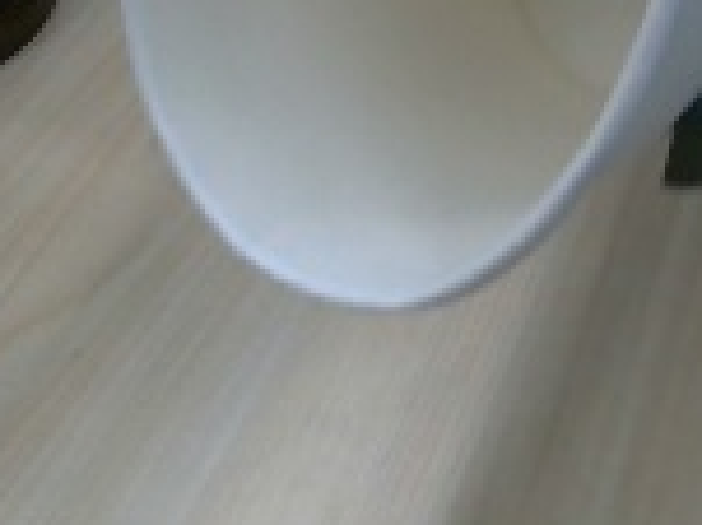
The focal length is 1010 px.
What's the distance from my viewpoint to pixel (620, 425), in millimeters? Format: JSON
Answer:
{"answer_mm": 223}
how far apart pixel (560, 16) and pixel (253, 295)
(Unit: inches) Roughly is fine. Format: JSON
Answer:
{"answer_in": 5}
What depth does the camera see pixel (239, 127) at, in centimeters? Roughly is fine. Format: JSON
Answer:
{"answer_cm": 13}
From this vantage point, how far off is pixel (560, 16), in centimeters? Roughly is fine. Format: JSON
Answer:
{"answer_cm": 16}
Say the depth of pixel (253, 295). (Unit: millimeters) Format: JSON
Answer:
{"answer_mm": 252}
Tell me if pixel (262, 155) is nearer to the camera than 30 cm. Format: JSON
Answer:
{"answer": true}
